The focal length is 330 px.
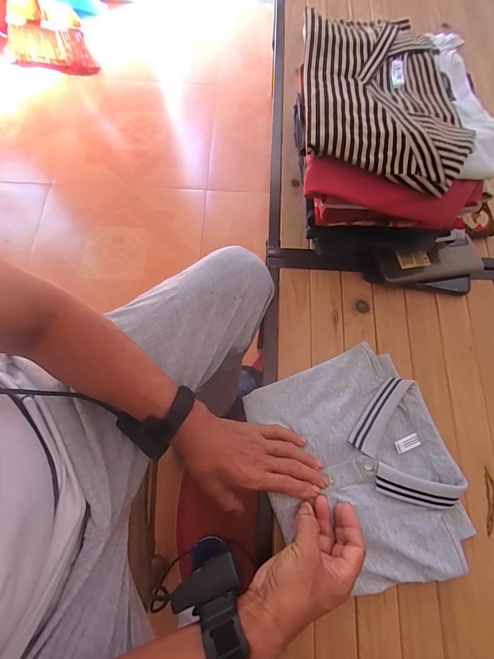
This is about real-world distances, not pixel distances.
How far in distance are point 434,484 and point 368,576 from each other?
135 mm

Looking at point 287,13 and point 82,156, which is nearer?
point 287,13

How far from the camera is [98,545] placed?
0.35 meters

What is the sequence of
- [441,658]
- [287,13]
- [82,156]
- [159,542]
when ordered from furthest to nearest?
1. [82,156]
2. [287,13]
3. [159,542]
4. [441,658]

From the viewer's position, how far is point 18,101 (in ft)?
4.25

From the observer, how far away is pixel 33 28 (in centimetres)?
120.8

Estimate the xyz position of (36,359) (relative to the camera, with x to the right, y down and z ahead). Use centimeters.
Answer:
(-21.3, 3.1, 33.6)

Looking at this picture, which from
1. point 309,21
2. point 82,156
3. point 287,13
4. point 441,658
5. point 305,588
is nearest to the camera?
point 305,588

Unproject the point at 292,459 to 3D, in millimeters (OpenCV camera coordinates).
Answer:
(56, 161, 395)

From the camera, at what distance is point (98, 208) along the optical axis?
1079 mm

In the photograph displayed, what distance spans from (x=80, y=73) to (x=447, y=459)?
169.7 cm

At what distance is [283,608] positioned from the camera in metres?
0.29

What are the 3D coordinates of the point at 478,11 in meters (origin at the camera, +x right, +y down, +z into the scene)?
(0.560, -0.766, 0.817)

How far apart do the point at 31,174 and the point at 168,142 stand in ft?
1.54

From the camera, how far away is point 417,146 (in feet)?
1.32

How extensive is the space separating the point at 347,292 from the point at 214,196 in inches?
28.19

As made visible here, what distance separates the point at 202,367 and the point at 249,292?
0.12 metres

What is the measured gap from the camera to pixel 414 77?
1.553 ft

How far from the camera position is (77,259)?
0.98m

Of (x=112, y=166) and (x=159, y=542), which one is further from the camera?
(x=112, y=166)

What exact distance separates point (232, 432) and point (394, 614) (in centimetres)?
28.6

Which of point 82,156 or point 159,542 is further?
point 82,156

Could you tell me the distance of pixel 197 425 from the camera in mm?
377
